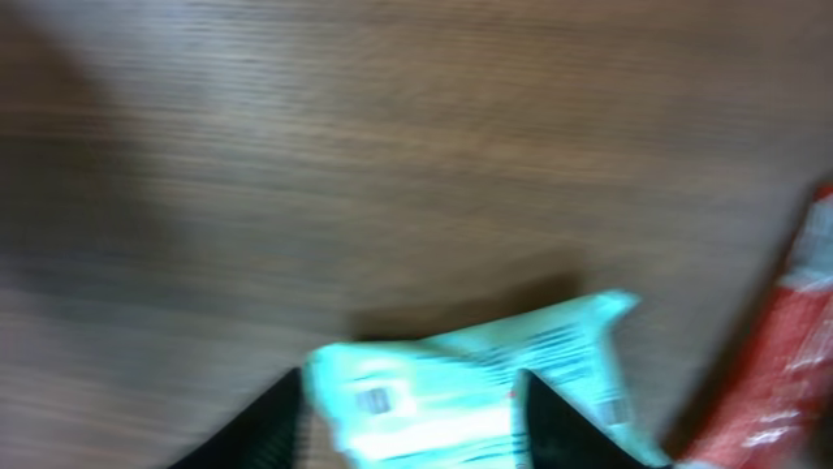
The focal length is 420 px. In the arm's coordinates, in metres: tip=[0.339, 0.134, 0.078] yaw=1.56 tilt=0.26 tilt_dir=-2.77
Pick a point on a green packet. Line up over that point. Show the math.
Green packet: pixel (414, 399)
Going straight down, the gripper lands at: (433, 275)
Offset right in the picture ≈ -0.006 m
Offset up in the picture ≈ -0.042 m
Picture right, in the arm's axes = (cos(yaw), sin(yaw)) = (cos(1.56), sin(1.56)) = (0.011, 1.000)
Picture up, in the arm's axes = (-sin(yaw), cos(yaw)) = (-1.000, 0.011)
Move = offset right * picture right + offset up * picture up = -0.006 * (0.011, 1.000) + (-0.042) * (-1.000, 0.011) = (0.042, -0.006) m
Goal = tip + move = (0.339, 0.134) + (0.042, -0.006) = (0.381, 0.128) m
Distance to move = sqrt(0.042^2 + (-0.006)^2) = 0.042 m
Lined up already (within 0.02 m)? 0.042 >= 0.02, so no
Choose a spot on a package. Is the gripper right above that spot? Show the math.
Package: pixel (764, 416)
Going straight down, the gripper lands at: (433, 275)
Offset right in the picture ≈ 0.139 m
Offset up in the picture ≈ -0.055 m
Picture right, in the arm's axes = (cos(yaw), sin(yaw)) = (cos(1.56), sin(1.56)) = (0.011, 1.000)
Picture up, in the arm's axes = (-sin(yaw), cos(yaw)) = (-1.000, 0.011)
Move = offset right * picture right + offset up * picture up = 0.139 * (0.011, 1.000) + (-0.055) * (-1.000, 0.011) = (0.057, 0.138) m
Goal = tip + move = (0.339, 0.134) + (0.057, 0.138) = (0.396, 0.272) m
Distance to move = sqrt(0.057^2 + 0.138^2) = 0.149 m
Lined up (within 0.02 m)? 0.149 >= 0.02, so no
